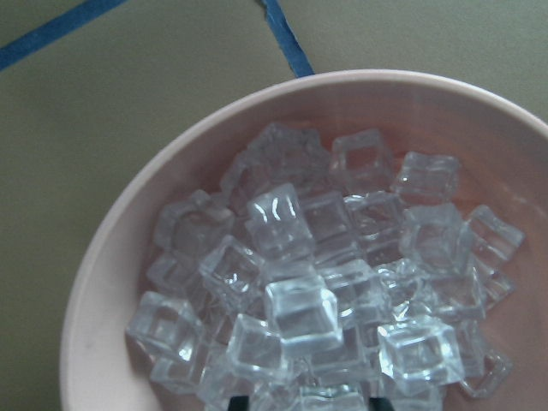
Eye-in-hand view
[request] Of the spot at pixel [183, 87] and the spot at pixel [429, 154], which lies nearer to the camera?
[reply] The spot at pixel [429, 154].
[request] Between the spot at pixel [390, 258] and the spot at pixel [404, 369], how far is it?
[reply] 4.5 centimeters.
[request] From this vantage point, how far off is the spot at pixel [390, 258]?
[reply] 17.2 centimeters.
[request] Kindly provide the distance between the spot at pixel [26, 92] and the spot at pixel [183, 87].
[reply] 8.4 centimeters.
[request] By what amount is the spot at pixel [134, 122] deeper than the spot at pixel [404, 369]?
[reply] 6.8 centimeters.
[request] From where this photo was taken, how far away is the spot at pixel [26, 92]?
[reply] 21.2 centimeters.
